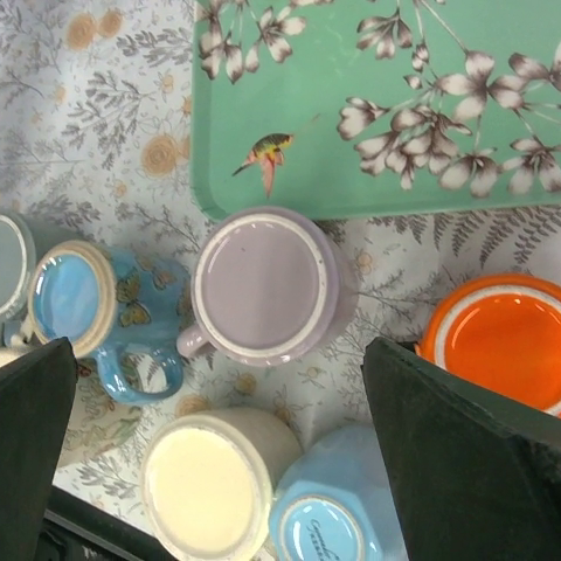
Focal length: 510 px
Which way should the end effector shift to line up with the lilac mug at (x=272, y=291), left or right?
Right.
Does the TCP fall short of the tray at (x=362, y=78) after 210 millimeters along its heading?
Yep.
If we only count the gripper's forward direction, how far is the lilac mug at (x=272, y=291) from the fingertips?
12.0 centimeters.
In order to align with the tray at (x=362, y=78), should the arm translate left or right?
Right.
